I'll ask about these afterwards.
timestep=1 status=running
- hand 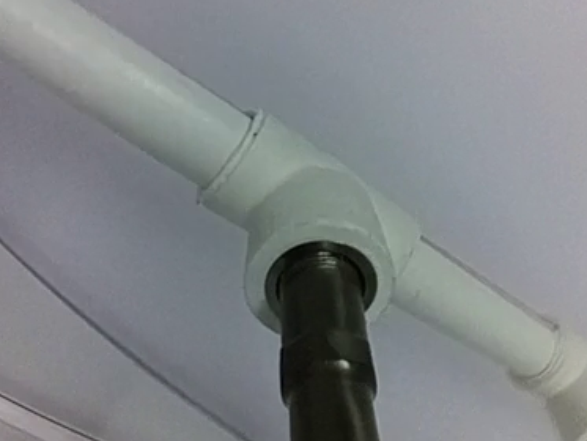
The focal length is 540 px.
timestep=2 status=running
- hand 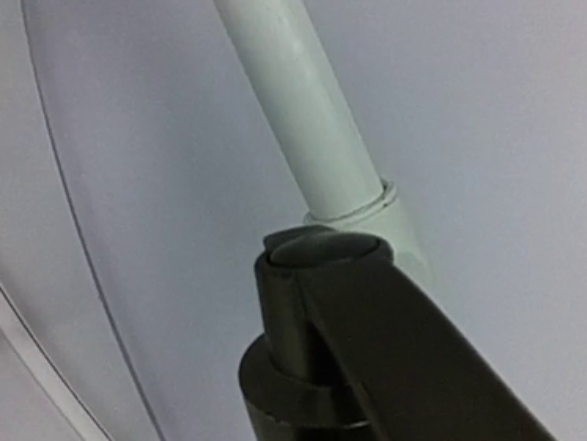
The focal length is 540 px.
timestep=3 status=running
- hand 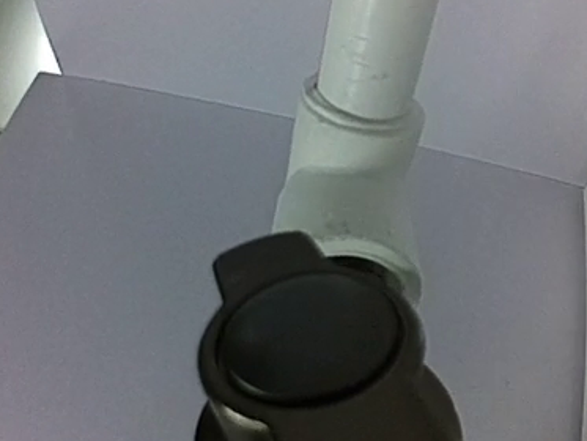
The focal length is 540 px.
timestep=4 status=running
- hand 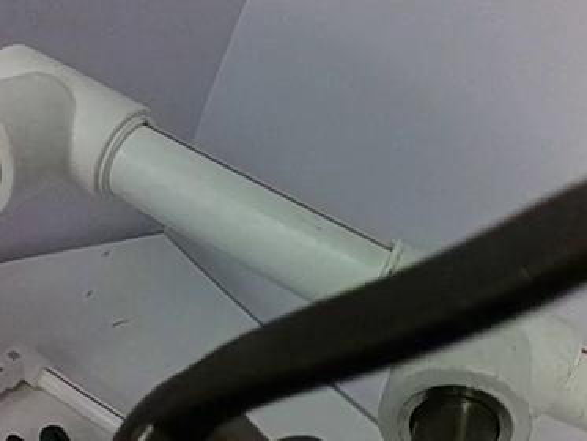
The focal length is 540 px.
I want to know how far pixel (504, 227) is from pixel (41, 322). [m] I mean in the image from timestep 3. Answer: 0.684 metres.
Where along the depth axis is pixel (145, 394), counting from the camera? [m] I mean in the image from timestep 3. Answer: 0.651 metres.
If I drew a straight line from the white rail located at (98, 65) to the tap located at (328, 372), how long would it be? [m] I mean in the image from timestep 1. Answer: 0.103 metres.
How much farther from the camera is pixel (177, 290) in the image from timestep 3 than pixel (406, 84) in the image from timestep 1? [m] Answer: 0.190 metres.
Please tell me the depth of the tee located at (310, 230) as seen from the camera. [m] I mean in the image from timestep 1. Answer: 0.125 metres.
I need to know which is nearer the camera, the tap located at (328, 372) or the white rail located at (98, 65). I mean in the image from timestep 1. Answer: The tap.
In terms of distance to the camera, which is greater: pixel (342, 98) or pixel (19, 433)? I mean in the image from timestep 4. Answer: Pixel (342, 98).
